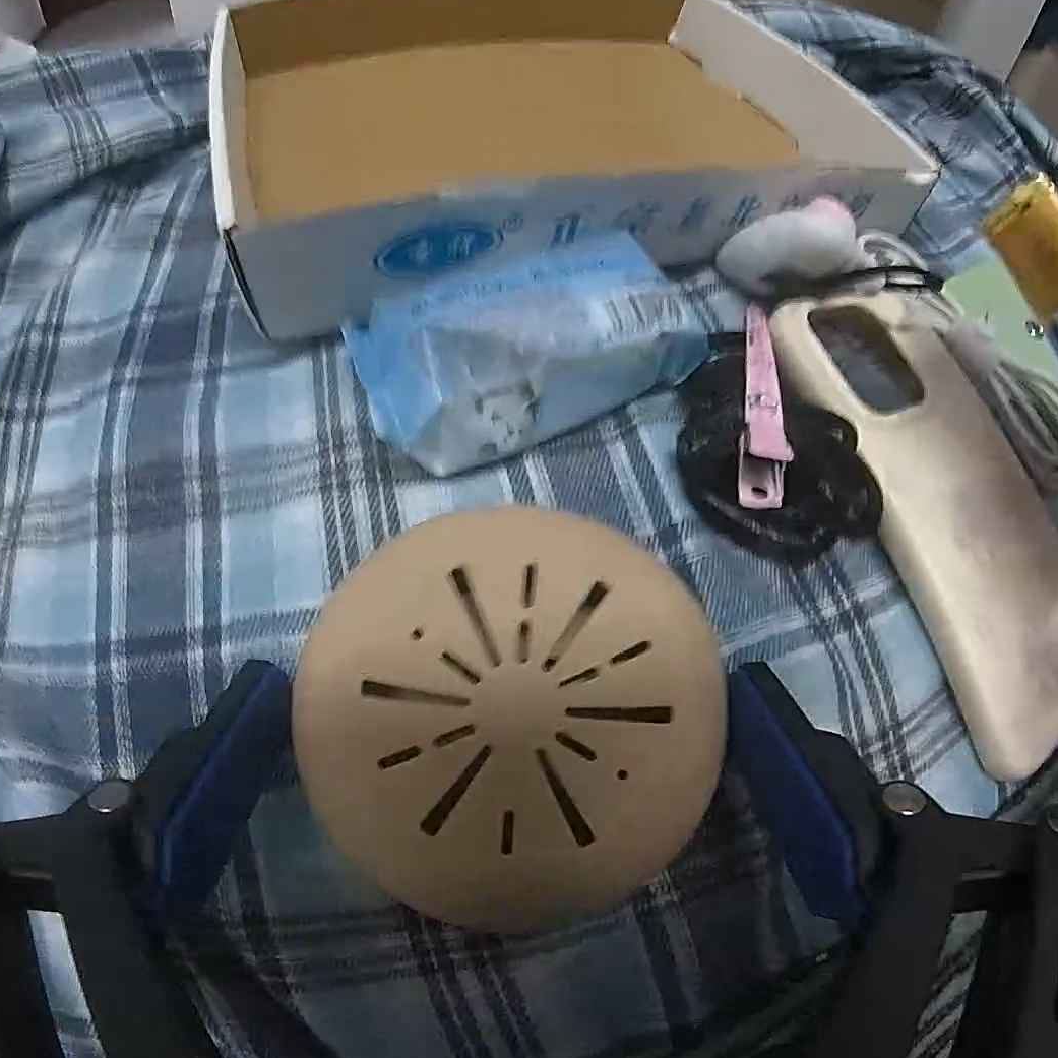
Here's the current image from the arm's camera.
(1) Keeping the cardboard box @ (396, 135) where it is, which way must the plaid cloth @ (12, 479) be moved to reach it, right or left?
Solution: right
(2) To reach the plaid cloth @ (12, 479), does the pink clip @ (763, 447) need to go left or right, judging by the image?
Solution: left
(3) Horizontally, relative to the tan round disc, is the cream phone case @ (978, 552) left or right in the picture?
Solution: right
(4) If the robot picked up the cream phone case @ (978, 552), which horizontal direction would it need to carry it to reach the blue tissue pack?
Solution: left
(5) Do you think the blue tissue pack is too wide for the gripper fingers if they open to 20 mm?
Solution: yes
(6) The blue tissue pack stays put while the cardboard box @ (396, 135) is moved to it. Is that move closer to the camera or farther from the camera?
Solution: closer
